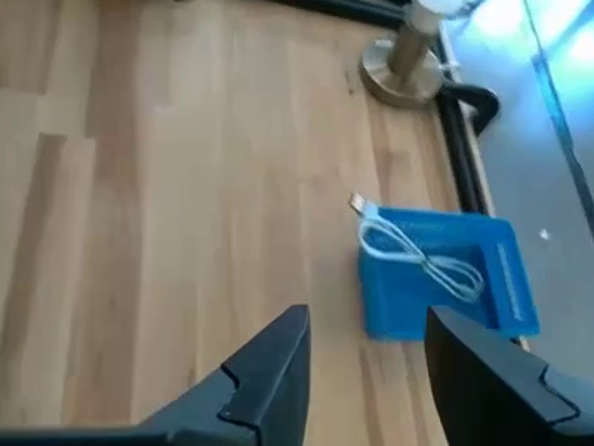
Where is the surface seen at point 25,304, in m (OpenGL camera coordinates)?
(-0.194, -0.059, -0.354)

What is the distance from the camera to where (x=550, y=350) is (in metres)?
1.55

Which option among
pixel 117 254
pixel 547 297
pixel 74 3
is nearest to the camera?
pixel 117 254

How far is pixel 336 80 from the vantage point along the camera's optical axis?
0.55 metres

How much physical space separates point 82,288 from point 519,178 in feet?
6.14

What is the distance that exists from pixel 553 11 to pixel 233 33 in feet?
8.84

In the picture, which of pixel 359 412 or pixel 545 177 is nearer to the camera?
pixel 359 412

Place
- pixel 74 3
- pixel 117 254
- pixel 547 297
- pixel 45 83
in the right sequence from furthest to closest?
pixel 547 297, pixel 74 3, pixel 45 83, pixel 117 254

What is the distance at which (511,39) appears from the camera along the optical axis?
2.33 m

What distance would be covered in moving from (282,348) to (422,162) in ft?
1.57

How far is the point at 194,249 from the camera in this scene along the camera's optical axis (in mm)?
409

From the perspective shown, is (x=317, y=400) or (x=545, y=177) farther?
(x=545, y=177)

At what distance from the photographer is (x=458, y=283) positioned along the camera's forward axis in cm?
45.1

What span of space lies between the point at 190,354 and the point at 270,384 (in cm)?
32.2

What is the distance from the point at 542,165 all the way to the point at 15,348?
6.804 feet

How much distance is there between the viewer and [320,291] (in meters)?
0.42

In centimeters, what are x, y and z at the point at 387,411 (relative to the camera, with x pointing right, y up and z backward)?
(7.6, -15.8, -39.3)

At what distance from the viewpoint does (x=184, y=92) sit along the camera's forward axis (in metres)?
0.48

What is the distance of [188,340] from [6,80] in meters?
0.27

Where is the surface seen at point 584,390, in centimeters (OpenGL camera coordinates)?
(4.0, -2.3, -6.3)

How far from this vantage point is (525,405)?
6.0 centimetres

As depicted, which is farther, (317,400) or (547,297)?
(547,297)

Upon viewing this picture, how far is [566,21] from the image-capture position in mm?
2559
